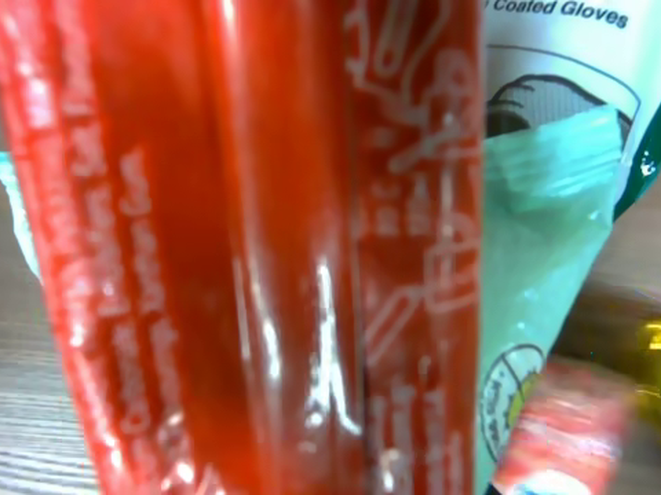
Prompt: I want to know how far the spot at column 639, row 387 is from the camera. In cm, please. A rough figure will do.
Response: Around 23 centimeters.

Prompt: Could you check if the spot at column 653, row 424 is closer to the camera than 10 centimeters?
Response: No.

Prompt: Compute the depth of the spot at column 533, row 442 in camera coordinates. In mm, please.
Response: Around 203 millimeters.

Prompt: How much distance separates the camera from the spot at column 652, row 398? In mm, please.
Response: Around 223 millimeters.

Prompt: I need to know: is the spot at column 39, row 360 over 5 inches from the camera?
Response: Yes.

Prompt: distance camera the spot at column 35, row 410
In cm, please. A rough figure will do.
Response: Around 22 centimeters.

